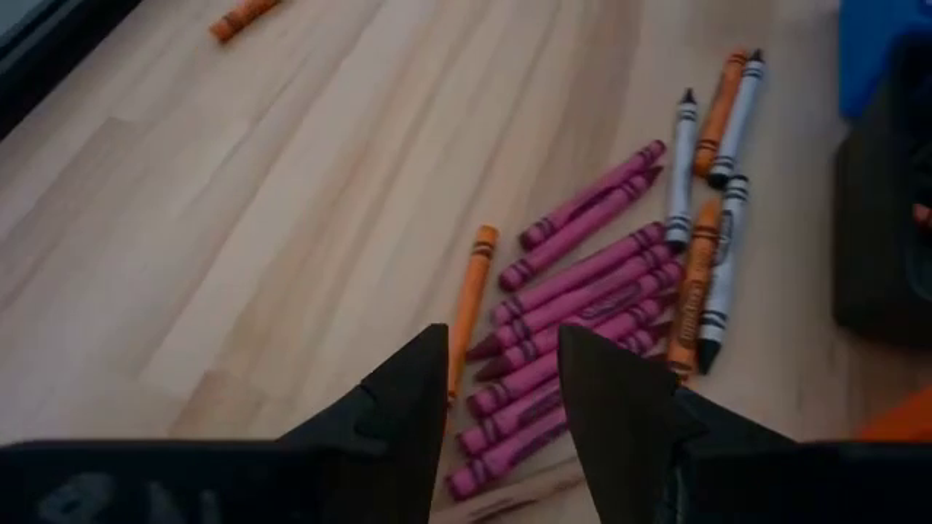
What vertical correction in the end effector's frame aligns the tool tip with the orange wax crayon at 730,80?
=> 6.3 cm up
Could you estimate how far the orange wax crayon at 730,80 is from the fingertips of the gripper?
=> 20.2 cm
